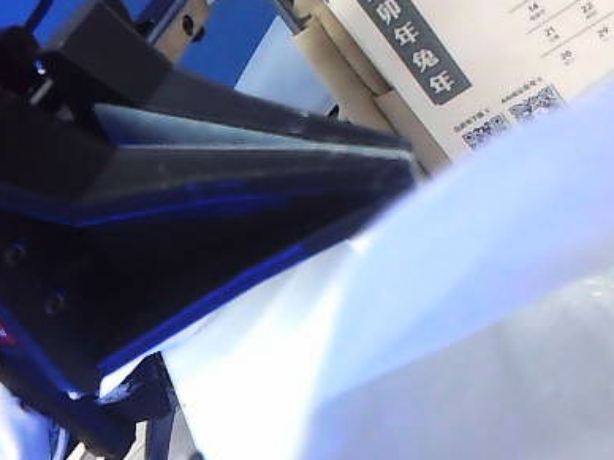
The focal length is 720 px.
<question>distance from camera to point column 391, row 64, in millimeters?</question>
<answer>approximately 280 mm</answer>
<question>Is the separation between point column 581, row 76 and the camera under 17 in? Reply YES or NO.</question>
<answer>YES</answer>
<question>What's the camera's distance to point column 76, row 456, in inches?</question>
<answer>approximately 64.4 in</answer>
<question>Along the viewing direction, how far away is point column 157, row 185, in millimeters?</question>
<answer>approximately 143 mm</answer>
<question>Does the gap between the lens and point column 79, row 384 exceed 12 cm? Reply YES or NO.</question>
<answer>YES</answer>
